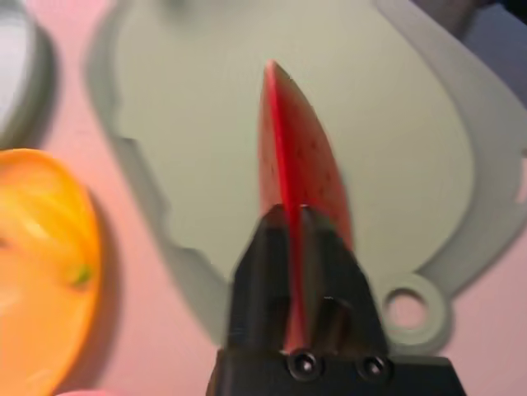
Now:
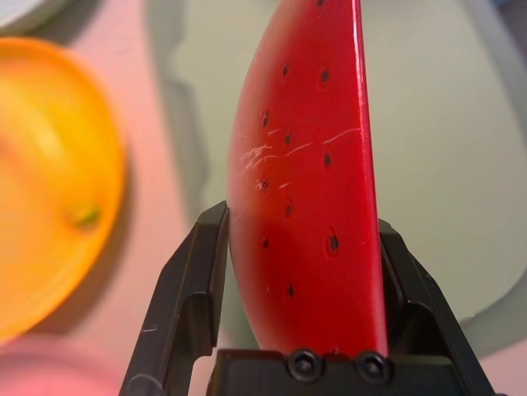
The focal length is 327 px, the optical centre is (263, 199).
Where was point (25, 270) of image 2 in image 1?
[48, 337]
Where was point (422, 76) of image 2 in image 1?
[318, 51]
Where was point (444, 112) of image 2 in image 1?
[347, 74]
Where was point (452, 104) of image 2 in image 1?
[352, 64]
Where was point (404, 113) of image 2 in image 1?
[312, 90]
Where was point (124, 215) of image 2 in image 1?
[111, 266]
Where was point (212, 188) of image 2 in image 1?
[174, 218]
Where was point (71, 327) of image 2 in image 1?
[95, 376]
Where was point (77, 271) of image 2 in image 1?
[84, 325]
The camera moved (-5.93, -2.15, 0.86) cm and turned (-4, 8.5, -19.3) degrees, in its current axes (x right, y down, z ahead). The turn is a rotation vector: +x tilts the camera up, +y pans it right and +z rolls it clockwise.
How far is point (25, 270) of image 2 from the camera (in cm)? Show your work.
In image 1: (48, 337)
Lens distortion: small
With the camera's turn undone = (48, 337) rotated by (4, -8.5, 19.3) degrees = (-59, 232)
Disparity in x = -59 - 25 = -84 px
Pixels from centre = -59 - 263 = -322 px
Depth = (focal length * move right - pixels from centre * move ahead) / disparity = (327 * (-5.93) - (-322) * 0.86) / (-84) = (-1939.11 - (-276.92)) / (-84) = -1662.19 / (-84) = 19.8 cm
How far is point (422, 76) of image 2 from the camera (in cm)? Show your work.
In image 1: (318, 51)
Lens distortion: small
With the camera's turn undone = (318, 51) rotated by (4, -8.5, 19.3) degrees = (321, 46)
Disparity in x = 321 - 422 = -101 px
Pixels from centre = 321 - 263 = 58 px
Depth = (focal length * move right - pixels from centre * move ahead) / disparity = (327 * (-5.93) - 58 * 0.86) / (-101) = (-1939.11 - 49.88) / (-101) = -1988.99 / (-101) = 19.7 cm
